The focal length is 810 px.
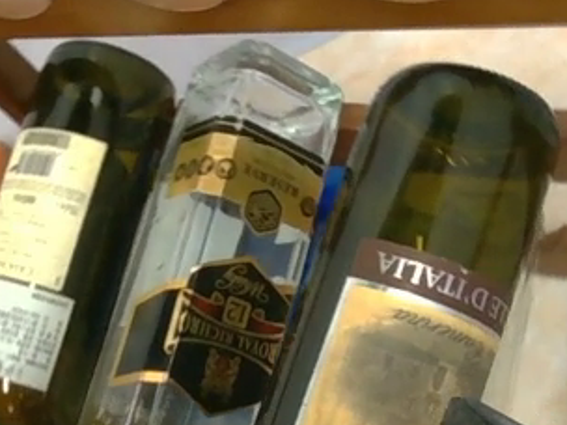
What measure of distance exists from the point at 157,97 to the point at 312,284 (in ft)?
0.544

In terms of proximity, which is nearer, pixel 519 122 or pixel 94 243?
pixel 519 122

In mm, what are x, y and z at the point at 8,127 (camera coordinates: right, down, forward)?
(-222, -68, 644)

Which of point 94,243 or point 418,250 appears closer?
point 418,250

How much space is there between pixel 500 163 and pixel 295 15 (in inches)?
3.84

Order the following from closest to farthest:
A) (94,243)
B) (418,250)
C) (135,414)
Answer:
(418,250) < (135,414) < (94,243)

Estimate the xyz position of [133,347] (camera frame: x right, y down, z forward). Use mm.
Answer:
(-64, 58, 336)

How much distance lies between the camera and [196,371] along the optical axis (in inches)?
12.92

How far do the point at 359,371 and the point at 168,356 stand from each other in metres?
0.088

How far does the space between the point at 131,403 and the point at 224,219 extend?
0.087 m

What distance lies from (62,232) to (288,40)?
0.289 meters

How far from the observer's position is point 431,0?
30.1 centimetres

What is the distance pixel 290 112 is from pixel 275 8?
0.188 ft

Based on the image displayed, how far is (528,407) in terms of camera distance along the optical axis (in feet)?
1.480

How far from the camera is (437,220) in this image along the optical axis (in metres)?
0.290

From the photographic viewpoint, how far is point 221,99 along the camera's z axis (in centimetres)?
36.7

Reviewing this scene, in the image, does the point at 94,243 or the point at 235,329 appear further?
the point at 94,243

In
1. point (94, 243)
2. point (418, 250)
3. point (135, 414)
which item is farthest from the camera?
point (94, 243)

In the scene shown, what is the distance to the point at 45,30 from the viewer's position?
38.3cm

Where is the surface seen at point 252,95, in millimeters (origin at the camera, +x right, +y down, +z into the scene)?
(-15, -51, 366)

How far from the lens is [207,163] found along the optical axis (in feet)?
1.153

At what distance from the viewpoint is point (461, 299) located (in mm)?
284

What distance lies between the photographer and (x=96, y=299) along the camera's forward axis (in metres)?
0.391
